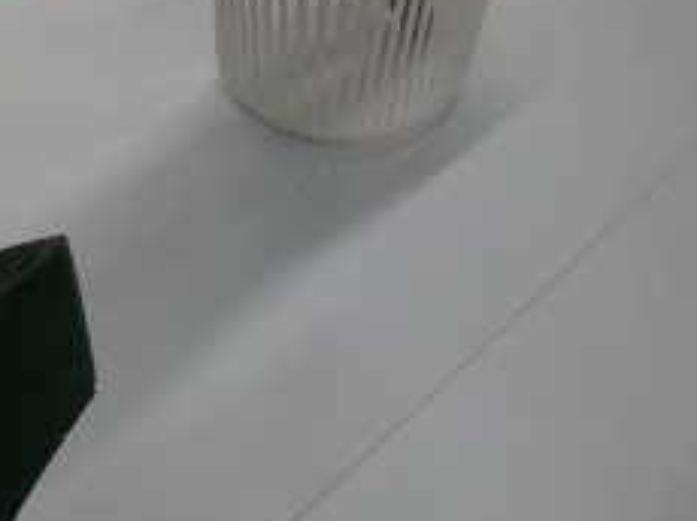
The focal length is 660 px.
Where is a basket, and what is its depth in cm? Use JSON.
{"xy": [353, 49], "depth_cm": 25.9}
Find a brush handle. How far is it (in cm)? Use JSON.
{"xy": [410, 19], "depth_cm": 25.2}
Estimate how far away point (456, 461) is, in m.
0.220
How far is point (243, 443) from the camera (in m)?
0.213
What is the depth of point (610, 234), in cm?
29.4
